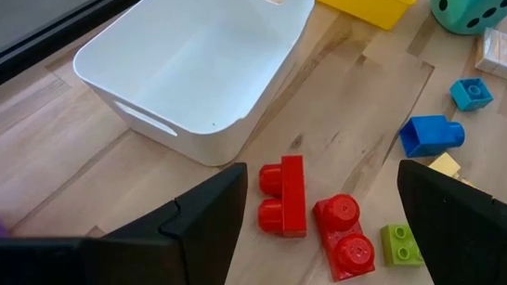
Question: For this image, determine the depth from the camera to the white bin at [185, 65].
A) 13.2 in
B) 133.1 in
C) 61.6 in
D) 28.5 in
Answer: A

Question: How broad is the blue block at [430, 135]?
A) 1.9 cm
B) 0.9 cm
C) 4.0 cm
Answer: C

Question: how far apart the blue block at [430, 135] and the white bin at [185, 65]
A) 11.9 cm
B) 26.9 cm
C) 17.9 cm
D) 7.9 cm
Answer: B

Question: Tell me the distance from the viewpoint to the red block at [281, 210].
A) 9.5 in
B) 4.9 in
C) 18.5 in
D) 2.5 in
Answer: A

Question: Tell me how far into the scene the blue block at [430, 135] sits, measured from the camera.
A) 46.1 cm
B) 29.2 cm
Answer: B

